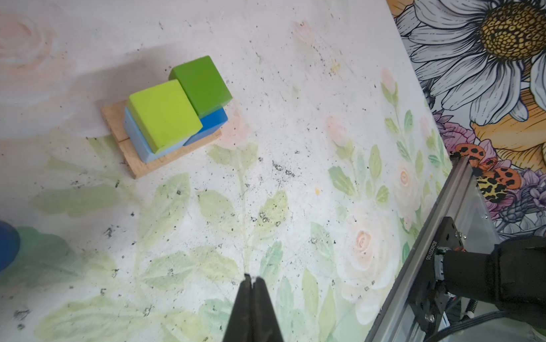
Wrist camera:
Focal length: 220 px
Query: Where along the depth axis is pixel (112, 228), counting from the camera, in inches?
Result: Approx. 5.7 in
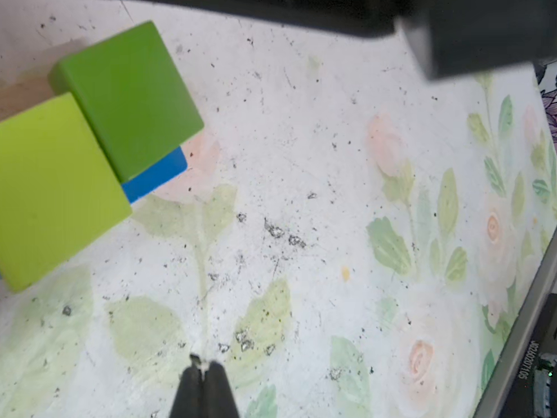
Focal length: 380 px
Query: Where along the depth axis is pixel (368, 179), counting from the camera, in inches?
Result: Approx. 10.1 in
